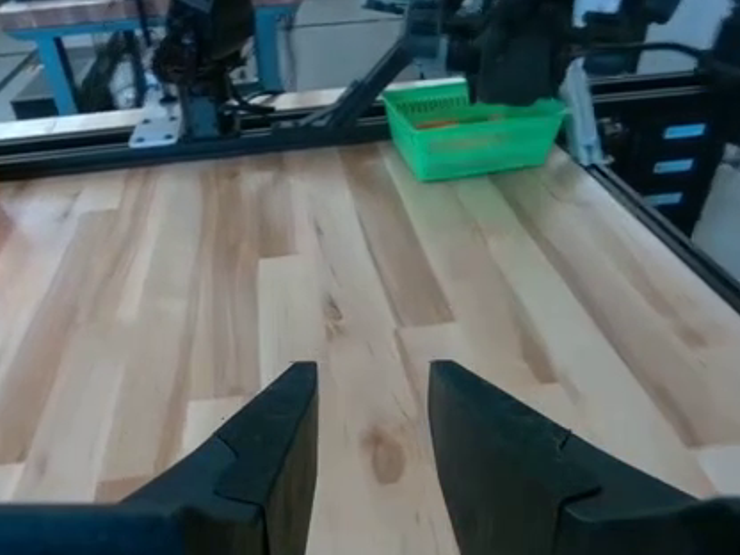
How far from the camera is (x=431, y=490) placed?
0.949 feet

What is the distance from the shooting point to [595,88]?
68.7 centimetres

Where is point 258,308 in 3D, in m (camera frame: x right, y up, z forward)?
(-0.080, -0.022, 0.407)

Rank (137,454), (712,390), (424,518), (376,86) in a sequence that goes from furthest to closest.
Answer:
(376,86), (712,390), (137,454), (424,518)

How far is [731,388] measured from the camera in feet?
1.123

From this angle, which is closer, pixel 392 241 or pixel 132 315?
pixel 132 315

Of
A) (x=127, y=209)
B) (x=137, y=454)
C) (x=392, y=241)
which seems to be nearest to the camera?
(x=137, y=454)

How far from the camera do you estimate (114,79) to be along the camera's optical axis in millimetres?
2192

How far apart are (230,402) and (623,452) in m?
0.218

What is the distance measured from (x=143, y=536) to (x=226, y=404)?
0.316m

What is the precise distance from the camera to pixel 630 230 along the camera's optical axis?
1.573ft

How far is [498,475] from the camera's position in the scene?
0.075 meters

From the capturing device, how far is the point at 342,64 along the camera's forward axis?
3263 mm

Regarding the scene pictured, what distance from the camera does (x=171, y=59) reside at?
553 mm

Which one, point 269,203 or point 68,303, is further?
point 269,203

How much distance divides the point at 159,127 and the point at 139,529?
66.2 cm

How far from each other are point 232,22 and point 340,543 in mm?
476

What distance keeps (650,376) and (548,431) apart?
1.017 feet

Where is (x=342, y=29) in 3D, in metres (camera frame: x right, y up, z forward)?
(-0.184, 1.602, 3.741)

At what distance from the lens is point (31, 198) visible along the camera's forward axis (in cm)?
55.2

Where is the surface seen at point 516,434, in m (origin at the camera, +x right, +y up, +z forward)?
(0.019, -0.020, 0.075)

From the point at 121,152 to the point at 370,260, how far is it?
32.2 cm
